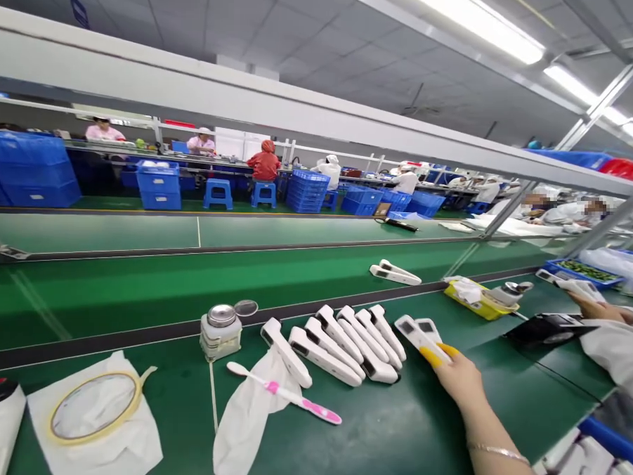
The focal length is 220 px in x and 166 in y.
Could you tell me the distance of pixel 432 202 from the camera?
503.1 centimetres

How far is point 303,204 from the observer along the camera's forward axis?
3.649m

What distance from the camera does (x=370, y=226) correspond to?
1.457 metres

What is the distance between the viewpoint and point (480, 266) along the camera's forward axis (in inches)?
63.90

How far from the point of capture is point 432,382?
0.408 meters

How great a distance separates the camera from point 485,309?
2.038ft

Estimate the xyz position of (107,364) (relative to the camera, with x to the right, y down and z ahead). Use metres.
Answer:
(-0.318, 0.256, 0.299)

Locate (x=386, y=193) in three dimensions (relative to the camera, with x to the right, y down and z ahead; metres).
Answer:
(1.321, -1.107, 4.381)

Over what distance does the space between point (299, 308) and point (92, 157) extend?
4958mm

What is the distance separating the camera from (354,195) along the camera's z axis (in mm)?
3917

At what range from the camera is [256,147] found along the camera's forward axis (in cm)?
456.7

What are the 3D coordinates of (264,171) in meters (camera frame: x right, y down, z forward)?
(-0.776, -1.302, 3.222)

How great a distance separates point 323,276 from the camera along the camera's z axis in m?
0.664
